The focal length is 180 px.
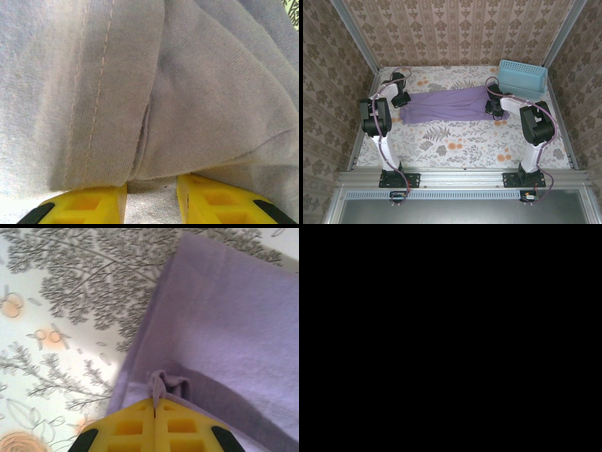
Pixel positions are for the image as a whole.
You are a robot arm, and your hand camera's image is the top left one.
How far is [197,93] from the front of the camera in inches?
2.44

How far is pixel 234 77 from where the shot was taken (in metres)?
0.06

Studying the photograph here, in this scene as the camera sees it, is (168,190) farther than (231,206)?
Yes

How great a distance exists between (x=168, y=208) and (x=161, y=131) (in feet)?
0.16

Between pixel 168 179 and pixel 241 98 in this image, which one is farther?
pixel 168 179

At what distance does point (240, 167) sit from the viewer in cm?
6.8

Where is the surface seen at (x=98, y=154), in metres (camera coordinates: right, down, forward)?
(-0.018, 0.014, 0.062)

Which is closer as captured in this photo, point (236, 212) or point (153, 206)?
point (236, 212)

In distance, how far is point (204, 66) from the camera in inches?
2.39

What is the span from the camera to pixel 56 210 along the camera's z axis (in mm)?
60

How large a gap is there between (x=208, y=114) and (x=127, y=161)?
0.107ft

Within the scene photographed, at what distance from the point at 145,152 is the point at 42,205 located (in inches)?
1.58

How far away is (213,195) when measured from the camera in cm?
7.0

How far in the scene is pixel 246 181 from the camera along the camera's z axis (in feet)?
0.23

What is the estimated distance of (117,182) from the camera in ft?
0.22

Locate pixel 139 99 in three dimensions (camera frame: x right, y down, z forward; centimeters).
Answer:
(-0.4, -0.4, 6.0)

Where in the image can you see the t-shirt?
[93,83]
